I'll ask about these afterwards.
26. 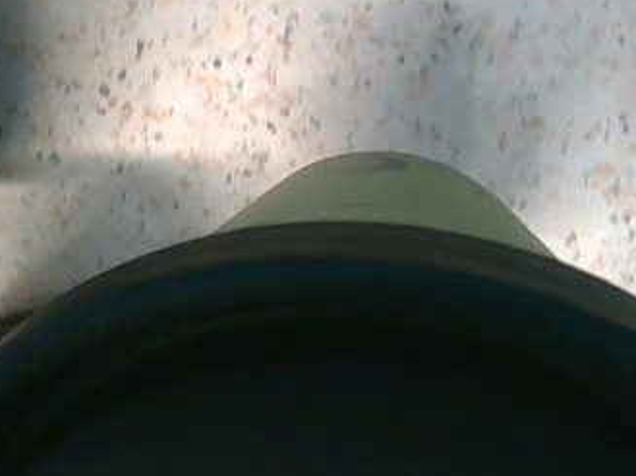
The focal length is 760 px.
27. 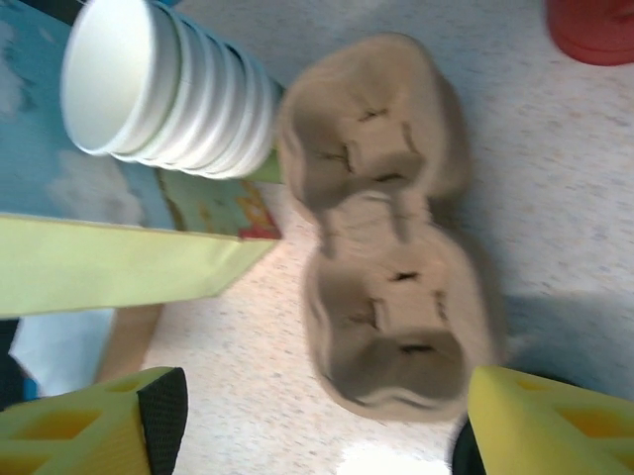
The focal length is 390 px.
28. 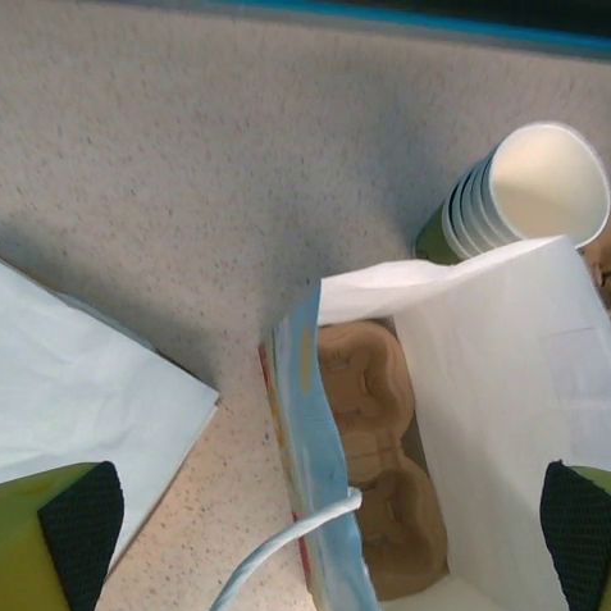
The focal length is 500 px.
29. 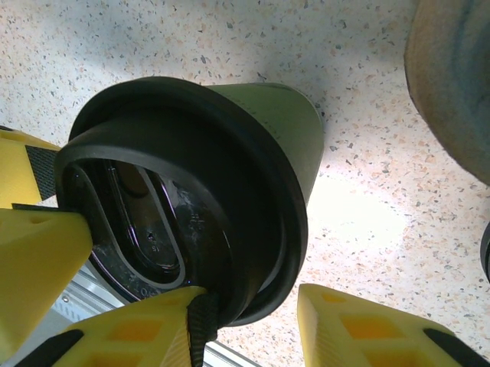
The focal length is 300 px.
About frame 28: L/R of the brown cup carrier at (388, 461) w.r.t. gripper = right
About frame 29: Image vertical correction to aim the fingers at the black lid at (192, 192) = up
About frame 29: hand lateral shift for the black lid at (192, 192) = 13 millimetres to the left
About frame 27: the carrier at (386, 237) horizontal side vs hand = right
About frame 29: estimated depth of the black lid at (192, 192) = 66 millimetres
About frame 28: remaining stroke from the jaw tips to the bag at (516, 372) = 163 millimetres
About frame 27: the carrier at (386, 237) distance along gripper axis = 123 millimetres
